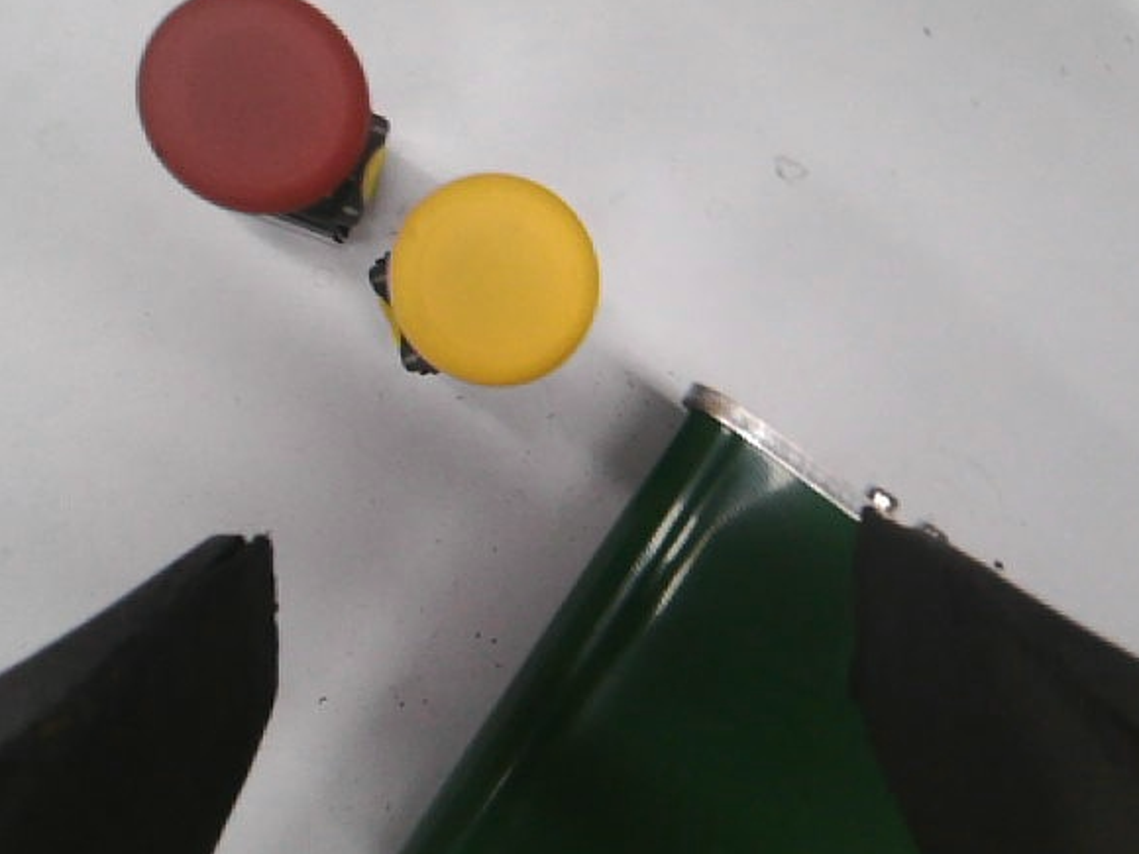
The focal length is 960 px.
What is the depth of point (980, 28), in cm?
27.3
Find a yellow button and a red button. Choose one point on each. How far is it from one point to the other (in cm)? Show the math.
Yellow button: pixel (493, 287), depth: about 17.4 cm
Red button: pixel (254, 93), depth: about 16.6 cm
Difference across the image: about 5.2 cm
Depth difference = 17.4 - 16.6 = 0.8 cm
Distance = sqrt(difference across the image^2 + depth difference^2) = sqrt(5.2^2 + 0.8^2) = 5.3 cm
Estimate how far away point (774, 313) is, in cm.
26.4
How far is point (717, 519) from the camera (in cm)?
18.8
